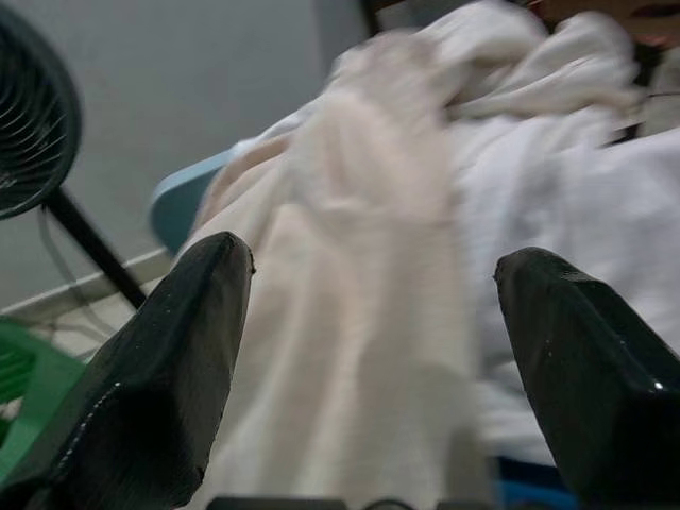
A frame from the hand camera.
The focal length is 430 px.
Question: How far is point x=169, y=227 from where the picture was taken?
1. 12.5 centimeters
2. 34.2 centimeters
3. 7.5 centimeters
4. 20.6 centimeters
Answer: 2. 34.2 centimeters

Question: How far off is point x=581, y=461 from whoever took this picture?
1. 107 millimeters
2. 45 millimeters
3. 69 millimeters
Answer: 3. 69 millimeters

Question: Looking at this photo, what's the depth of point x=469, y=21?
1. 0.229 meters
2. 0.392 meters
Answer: 1. 0.229 meters

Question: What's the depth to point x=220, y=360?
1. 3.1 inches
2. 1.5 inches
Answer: 1. 3.1 inches

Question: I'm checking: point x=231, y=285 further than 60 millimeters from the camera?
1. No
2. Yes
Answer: 2. Yes

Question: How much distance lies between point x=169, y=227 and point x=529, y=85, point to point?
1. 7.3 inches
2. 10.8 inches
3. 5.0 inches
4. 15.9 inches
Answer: 2. 10.8 inches

